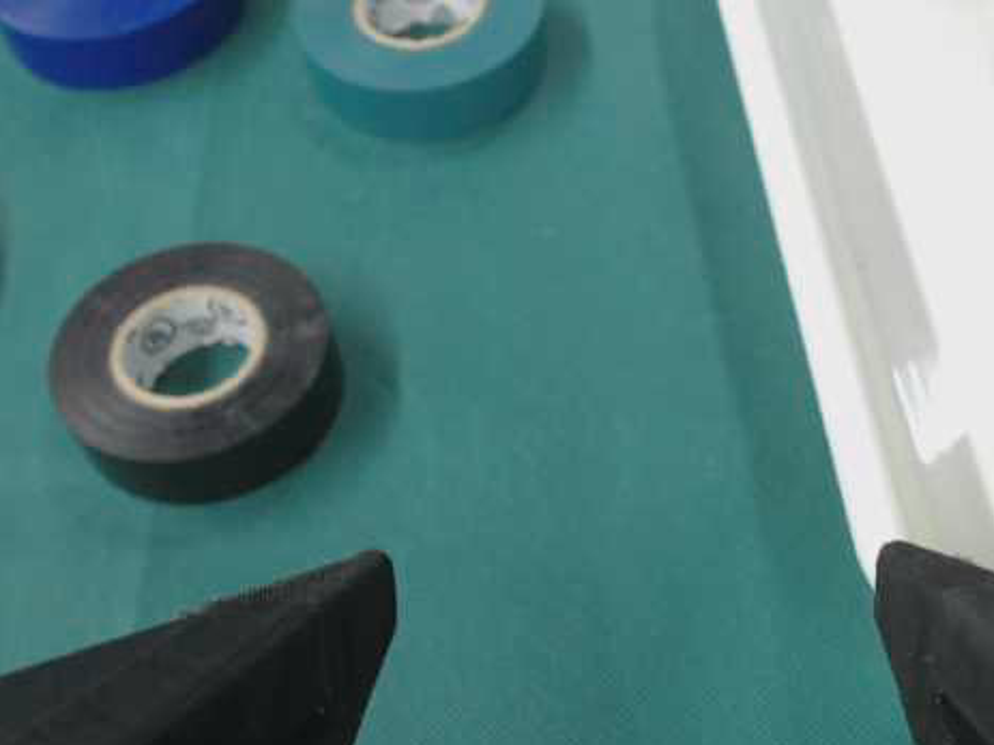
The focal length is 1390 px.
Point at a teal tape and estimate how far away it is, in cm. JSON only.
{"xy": [451, 84], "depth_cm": 37.6}
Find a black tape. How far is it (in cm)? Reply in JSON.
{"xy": [205, 449], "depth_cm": 31.3}
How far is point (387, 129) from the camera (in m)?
0.387
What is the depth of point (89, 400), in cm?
32.0
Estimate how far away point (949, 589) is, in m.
0.130
